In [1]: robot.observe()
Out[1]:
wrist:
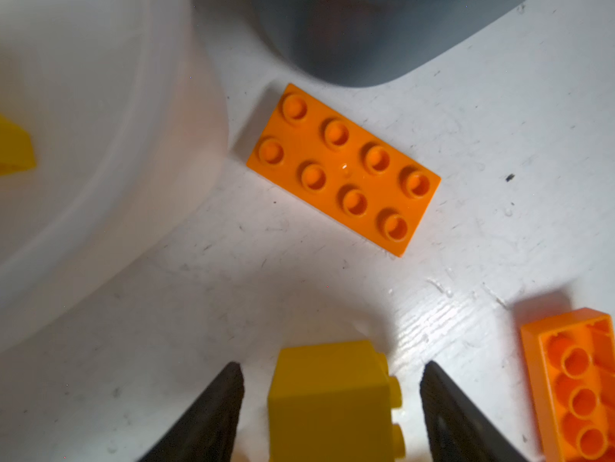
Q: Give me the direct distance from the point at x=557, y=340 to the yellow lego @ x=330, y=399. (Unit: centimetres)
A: Around 9.9 cm.
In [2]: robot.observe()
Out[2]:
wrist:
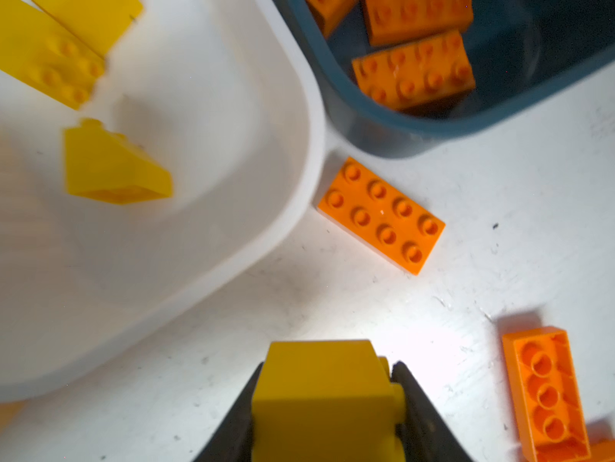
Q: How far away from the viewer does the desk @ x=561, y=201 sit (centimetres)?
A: Around 14.9 cm.
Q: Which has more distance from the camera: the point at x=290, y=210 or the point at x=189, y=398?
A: The point at x=189, y=398.
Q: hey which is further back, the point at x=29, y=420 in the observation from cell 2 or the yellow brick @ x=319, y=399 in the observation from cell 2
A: The point at x=29, y=420 in the observation from cell 2.
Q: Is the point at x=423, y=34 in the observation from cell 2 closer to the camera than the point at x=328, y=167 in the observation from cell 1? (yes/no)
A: No.
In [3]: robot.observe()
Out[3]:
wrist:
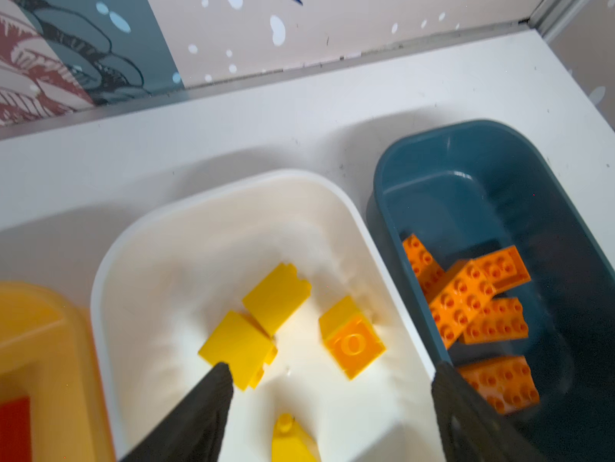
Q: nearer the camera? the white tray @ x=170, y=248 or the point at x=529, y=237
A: The white tray @ x=170, y=248.
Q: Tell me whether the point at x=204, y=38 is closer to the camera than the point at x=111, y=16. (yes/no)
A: No.
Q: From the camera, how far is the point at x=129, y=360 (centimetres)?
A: Around 15.5 cm.
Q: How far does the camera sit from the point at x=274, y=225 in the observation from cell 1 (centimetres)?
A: Around 11.1 cm.
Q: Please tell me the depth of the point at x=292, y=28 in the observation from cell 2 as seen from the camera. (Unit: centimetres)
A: Around 10.0 cm.
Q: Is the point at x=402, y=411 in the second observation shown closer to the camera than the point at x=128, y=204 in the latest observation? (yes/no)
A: Yes.
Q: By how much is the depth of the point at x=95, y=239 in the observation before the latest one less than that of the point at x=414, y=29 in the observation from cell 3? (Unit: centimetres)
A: 19.0 cm.
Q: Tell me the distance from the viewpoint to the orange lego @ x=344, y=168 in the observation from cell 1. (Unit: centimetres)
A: Around 9.0 cm.
